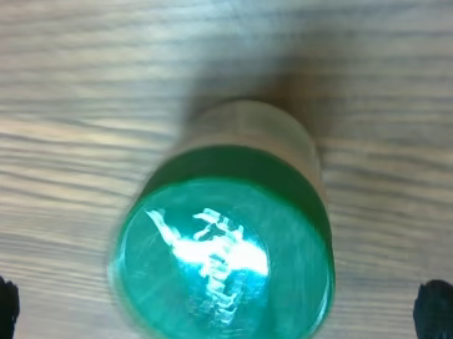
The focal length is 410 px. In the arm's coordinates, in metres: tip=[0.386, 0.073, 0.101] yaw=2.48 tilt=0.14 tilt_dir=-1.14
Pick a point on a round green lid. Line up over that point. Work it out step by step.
Round green lid: pixel (224, 263)
Spot straight below the gripper: (232, 256)
Gap right in the picture ≈ -0.002 m
Gap up in the picture ≈ -0.003 m
Picture right, in the arm's axes = (cos(yaw), sin(yaw)) = (cos(2.48), sin(2.48)) = (-0.789, 0.614)
Picture up, in the arm's axes = (-sin(yaw), cos(yaw)) = (-0.614, -0.789)
Move = gap right × picture right + gap up × picture up = -0.002 × (-0.789, 0.614) + (-0.003) × (-0.614, -0.789) = (0.003, 0.001) m
Goal = tip + move = (0.386, 0.073) + (0.003, 0.001) = (0.389, 0.074) m
Length of the move = √(0.003² + 0.001²) = 0.003 m
Lined up before moving (within 0.02 m)? 0.003 < 0.02, so yes
